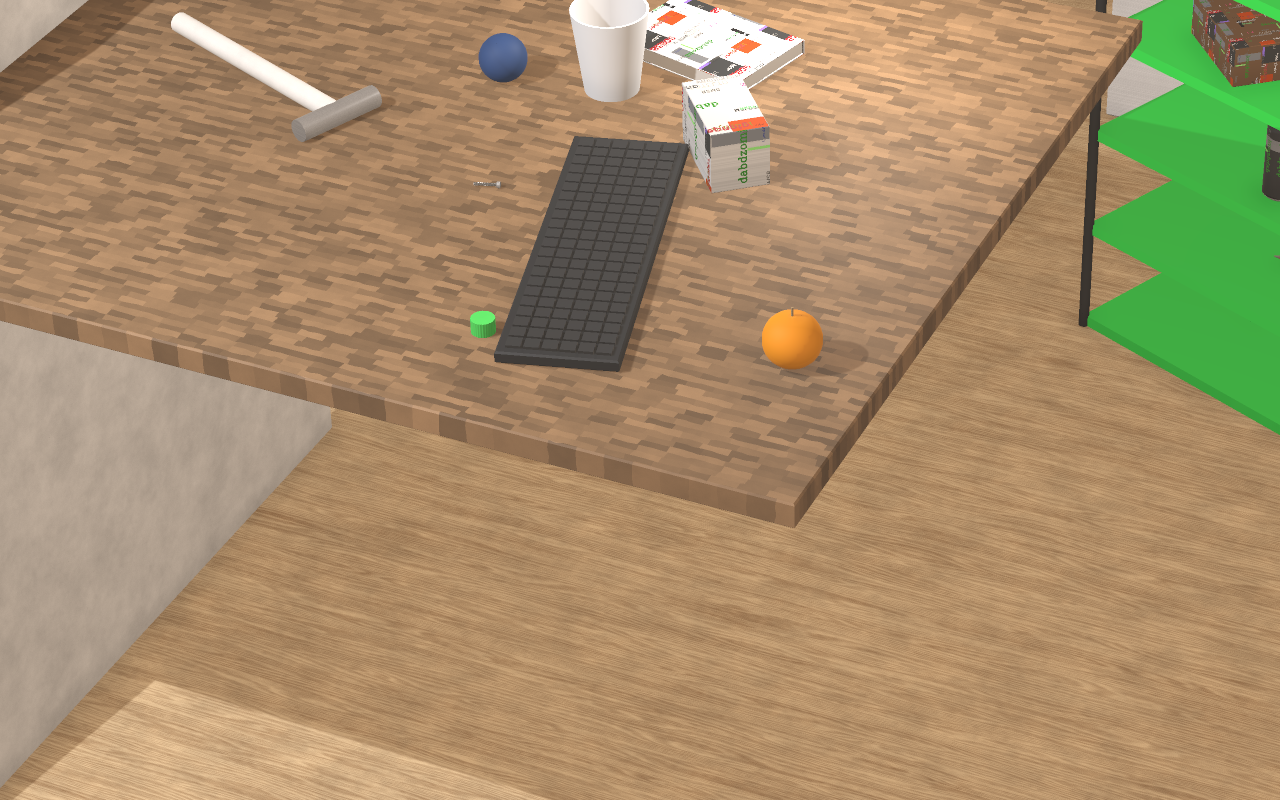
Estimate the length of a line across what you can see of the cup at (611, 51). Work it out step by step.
True size ≈ 7.5 cm
Edge pixels: (577, 51), (643, 51)
Apparent size = 643 − 577 = 66 px
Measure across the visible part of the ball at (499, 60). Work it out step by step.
True size ≈ 5.6 cm
Edge pixels: (486, 74), (520, 40)
Apparent size = √((520 − 486)² + (74 − 40)²) = 48 px
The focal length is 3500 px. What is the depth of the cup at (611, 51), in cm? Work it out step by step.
Distance = focal length × true size ÷ apparent size = 3500 × 7.5 ÷ 66 = 397.7 cm
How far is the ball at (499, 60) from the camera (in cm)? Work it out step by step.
Distance = focal length × true size ÷ apparent size = 3500 × 5.6 ÷ 48 = 408.3 cm
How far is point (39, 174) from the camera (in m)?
3.914
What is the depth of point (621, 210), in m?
3.787
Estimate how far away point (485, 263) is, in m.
3.739
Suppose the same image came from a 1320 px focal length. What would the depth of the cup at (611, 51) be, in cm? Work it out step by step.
Distance = focal length × true size ÷ apparent size = 1320 × 7.5 ÷ 66 = 150.0 cm
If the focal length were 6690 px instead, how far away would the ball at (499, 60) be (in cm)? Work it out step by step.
Distance = focal length × true size ÷ apparent size = 6690 × 5.6 ÷ 48 = 780.5 cm
